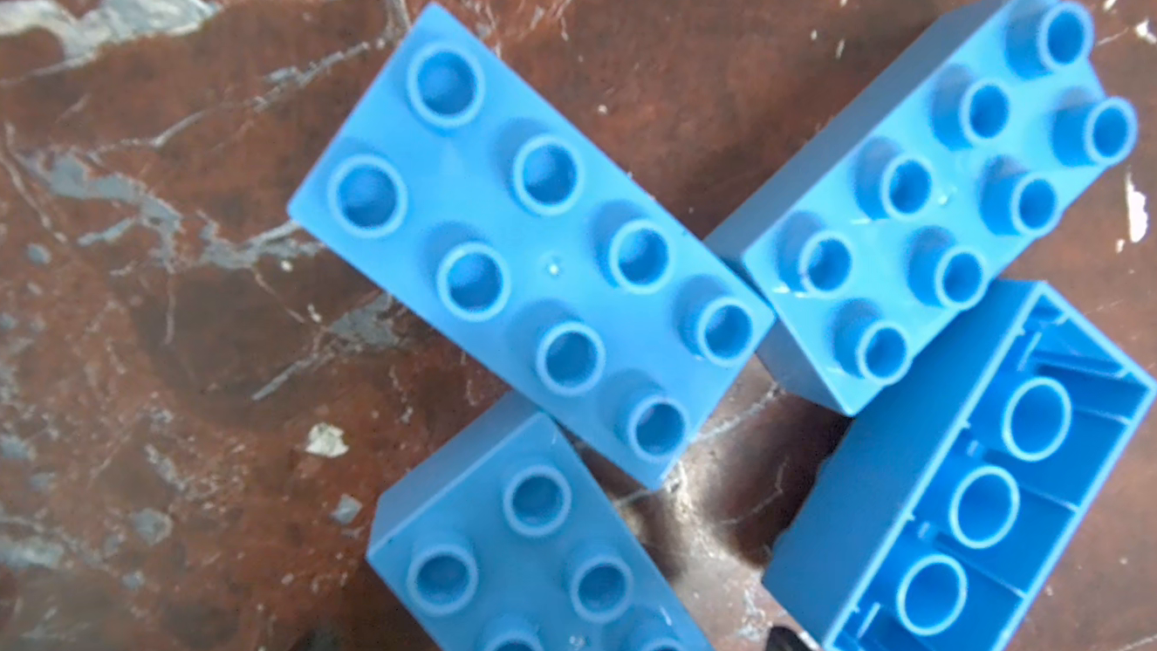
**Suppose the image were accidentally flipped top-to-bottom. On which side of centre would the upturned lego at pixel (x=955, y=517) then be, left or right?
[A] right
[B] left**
A

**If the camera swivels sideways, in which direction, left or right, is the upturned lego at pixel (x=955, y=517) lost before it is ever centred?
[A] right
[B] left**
B

